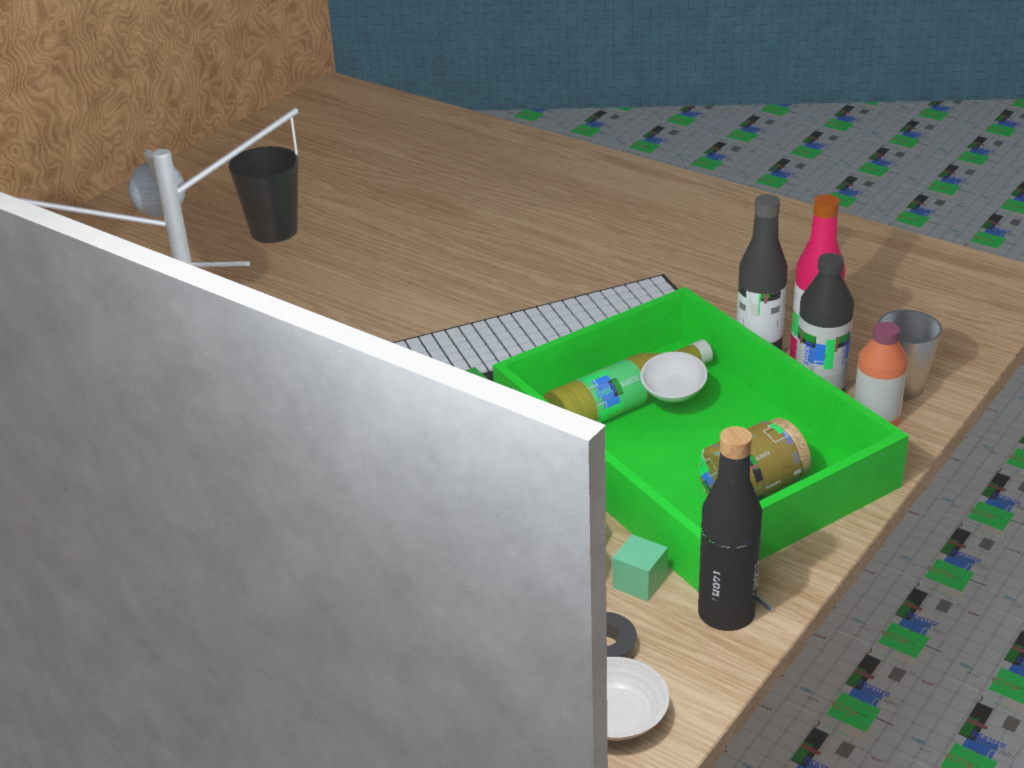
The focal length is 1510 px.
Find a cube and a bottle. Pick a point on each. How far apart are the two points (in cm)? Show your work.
Cube: at (639, 567), depth ≈ 158.1 cm
Bottle: at (730, 539), depth ≈ 148.8 cm
Gap in the image plane ≈ 9.1 cm
Depth gap = 158.1 − 148.8 = 9.3 cm
Straight-line distance = √(gap in the image plane² + depth gap²) = √(9.1² + 9.3²) = 13.0 cm
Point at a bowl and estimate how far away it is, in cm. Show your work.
Position in the image: (674, 376)
Edge pixels: (641, 377), (706, 377)
Size in the image = 706 − 641 = 65 px
Actual size ≈ 7.9 cm
Distance from the camera = focal length × actual size / size in the image = 1510 × 7.9 / 65 = 183.5 cm
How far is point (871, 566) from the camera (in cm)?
259.0
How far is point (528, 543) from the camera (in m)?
1.087
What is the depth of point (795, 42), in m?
4.003
